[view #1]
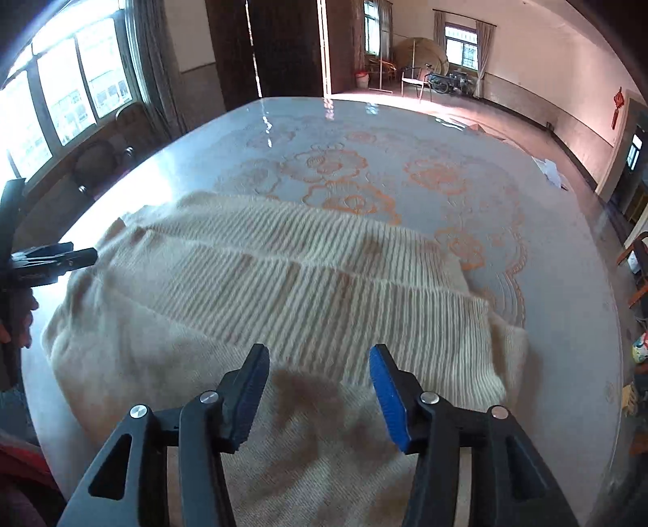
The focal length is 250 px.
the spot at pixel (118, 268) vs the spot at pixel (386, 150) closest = the spot at pixel (118, 268)
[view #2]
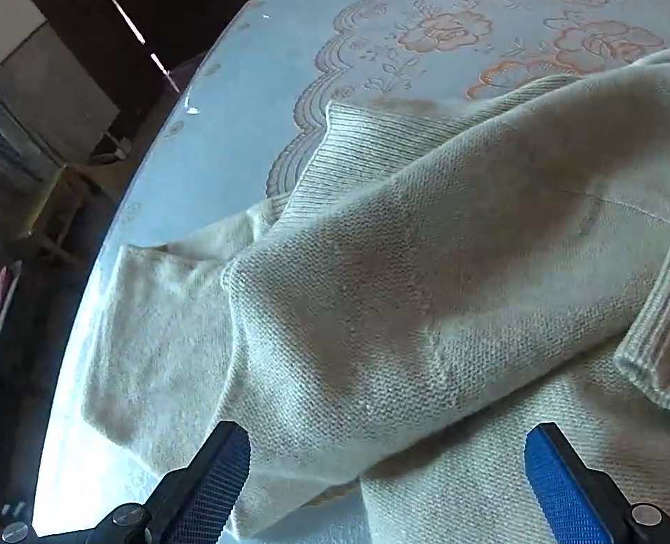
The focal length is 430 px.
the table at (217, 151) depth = 360 mm
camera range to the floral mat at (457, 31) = 324 mm
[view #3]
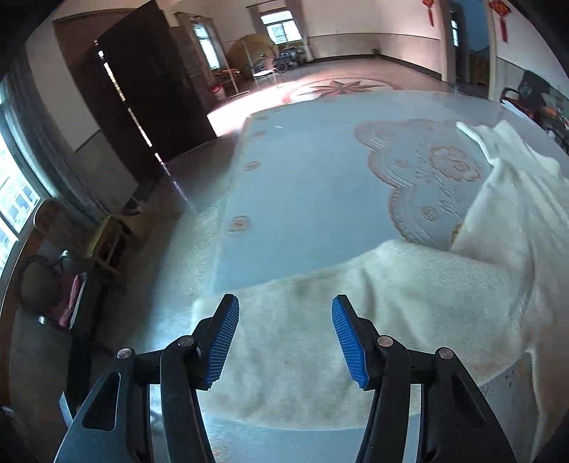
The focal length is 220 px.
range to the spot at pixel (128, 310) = 1254 mm
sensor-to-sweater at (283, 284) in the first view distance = 177 mm
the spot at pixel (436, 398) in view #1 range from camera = 71 mm
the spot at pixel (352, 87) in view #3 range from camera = 2850 mm
